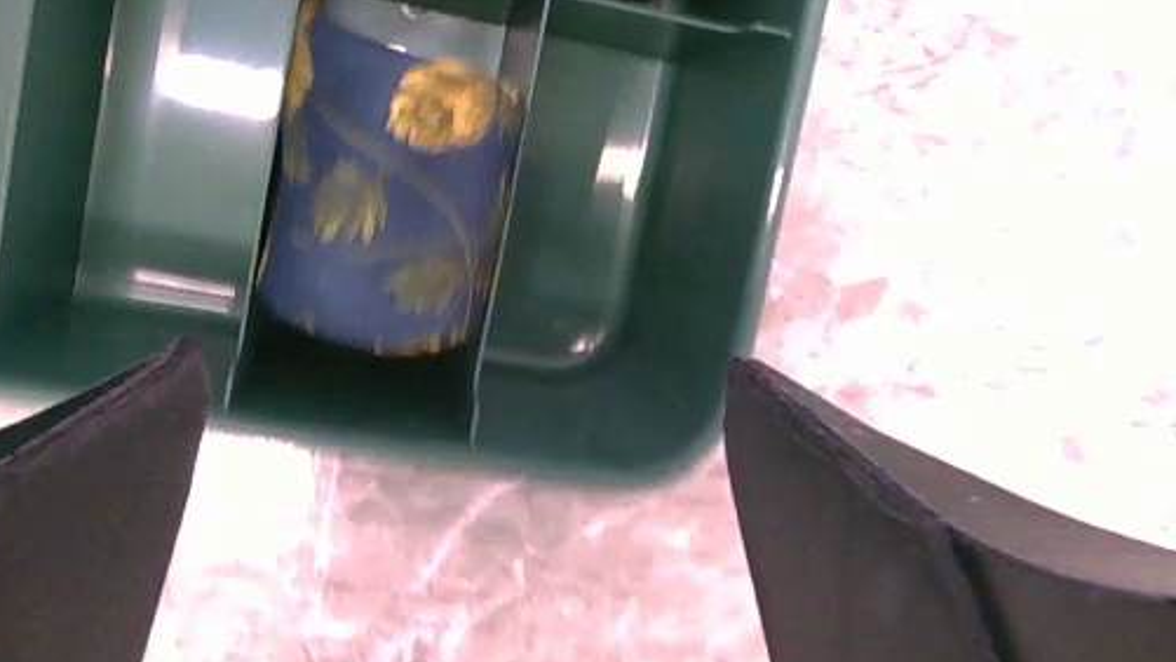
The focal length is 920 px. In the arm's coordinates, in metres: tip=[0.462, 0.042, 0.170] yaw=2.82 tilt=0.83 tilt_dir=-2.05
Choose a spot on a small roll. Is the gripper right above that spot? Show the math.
Small roll: at (400, 146)
Where the gripper would land: (432, 328)
Gap right in the image ≈ -0.008 m
Gap up in the image ≈ 0.039 m
Image right, in the arm's axes = (cos(yaw), sin(yaw)) = (cos(2.82), sin(2.82)) = (-0.949, 0.316)
Image up, in the arm's axes = (-sin(yaw), cos(yaw)) = (-0.316, -0.949)
Move = gap right × image right + gap up × image up = -0.008 × (-0.949, 0.316) + 0.039 × (-0.316, -0.949) = (-0.005, -0.040) m
Goal = tip + move = (0.462, 0.042) + (-0.005, -0.040) = (0.457, 0.002) m
Length of the move = √((-0.005)² + (-0.040)²) = 0.040 m
Lined up (within 0.02 m)? 0.040 ≥ 0.02, so no
